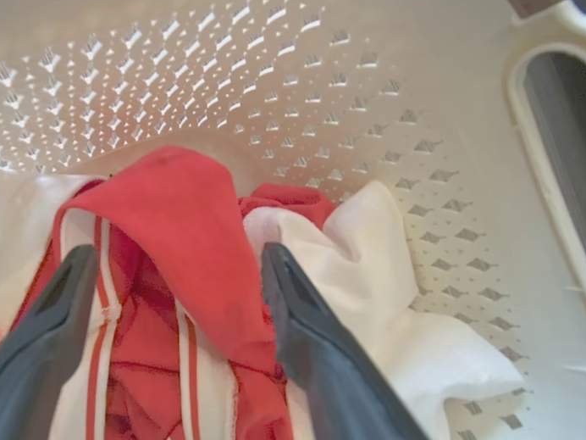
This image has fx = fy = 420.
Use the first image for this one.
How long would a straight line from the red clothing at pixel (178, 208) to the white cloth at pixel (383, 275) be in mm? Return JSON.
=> {"result_mm": 93}
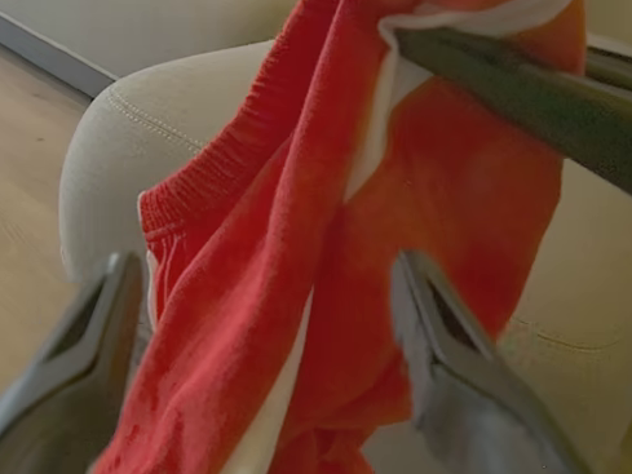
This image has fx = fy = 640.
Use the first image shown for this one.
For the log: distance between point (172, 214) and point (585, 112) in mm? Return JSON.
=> {"result_mm": 356}
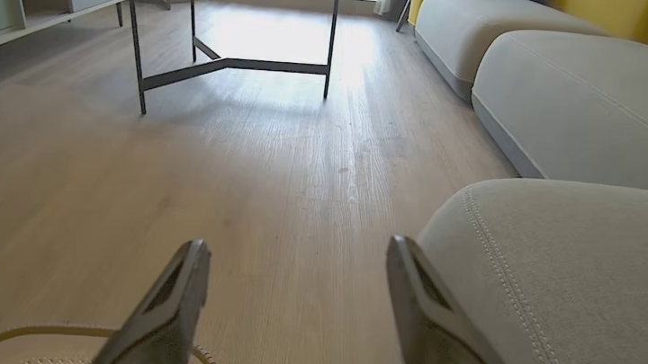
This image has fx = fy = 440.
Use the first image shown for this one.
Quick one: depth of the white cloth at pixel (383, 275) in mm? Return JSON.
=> {"result_mm": 193}
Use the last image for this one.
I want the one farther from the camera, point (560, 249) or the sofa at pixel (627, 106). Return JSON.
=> {"result": "sofa at pixel (627, 106)"}
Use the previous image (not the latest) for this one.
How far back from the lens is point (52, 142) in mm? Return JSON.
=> {"result_mm": 1136}
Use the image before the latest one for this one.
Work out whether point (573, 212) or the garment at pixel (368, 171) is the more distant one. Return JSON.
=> {"result": "point (573, 212)"}
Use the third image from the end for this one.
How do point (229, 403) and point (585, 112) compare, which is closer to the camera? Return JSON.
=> {"result": "point (229, 403)"}
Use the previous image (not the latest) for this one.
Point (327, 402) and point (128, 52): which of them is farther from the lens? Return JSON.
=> {"result": "point (128, 52)"}
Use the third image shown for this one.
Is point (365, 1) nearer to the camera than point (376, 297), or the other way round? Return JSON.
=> {"result": "point (376, 297)"}
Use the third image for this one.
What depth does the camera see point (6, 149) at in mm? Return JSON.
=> {"result_mm": 1181}
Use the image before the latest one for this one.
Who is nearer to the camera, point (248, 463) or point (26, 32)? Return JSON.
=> {"result": "point (248, 463)"}
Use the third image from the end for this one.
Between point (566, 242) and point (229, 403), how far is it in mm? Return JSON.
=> {"result_mm": 132}
